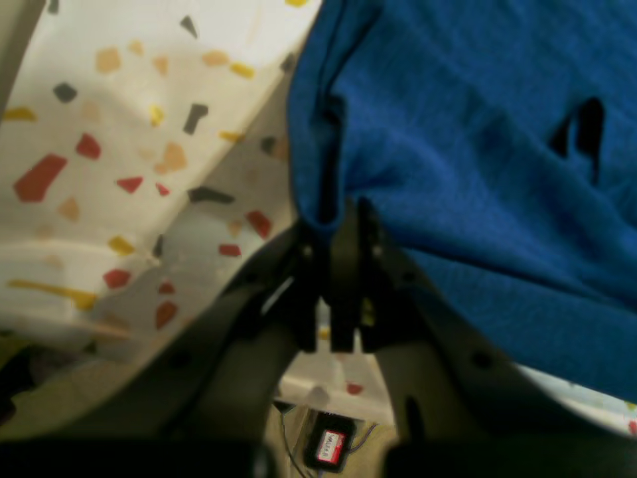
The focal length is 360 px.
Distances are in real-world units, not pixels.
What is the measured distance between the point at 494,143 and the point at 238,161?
0.12m

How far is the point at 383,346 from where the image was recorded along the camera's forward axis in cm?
9.3

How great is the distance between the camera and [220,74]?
0.16 meters

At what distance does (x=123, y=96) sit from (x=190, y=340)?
128mm

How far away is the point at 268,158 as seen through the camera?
6.72 inches

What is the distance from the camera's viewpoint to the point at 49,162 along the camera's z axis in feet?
0.48

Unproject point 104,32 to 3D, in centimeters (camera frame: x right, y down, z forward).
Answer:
(-8.5, -8.2, 14.7)

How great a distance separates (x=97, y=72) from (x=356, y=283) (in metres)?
0.14

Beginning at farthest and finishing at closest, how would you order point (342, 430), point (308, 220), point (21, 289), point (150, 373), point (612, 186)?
point (342, 430)
point (612, 186)
point (21, 289)
point (308, 220)
point (150, 373)

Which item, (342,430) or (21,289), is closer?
(21,289)

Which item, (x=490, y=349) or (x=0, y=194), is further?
(x=0, y=194)

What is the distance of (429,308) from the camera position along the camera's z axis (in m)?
0.07

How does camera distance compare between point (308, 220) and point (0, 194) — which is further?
point (0, 194)

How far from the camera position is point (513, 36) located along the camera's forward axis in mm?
189

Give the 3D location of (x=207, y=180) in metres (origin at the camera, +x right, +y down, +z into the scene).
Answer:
(-0.050, -0.027, 0.166)

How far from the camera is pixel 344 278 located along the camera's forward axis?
9.7 centimetres

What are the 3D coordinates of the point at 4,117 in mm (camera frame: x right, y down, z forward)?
(-116, -45, 138)

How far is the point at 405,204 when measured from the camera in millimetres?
163

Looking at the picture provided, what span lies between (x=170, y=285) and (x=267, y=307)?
0.315 ft

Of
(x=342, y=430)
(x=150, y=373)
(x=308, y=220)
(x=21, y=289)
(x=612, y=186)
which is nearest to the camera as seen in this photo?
(x=150, y=373)

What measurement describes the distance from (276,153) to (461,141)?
9.1 cm

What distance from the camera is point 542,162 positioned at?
17.6 centimetres

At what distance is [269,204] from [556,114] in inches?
6.48
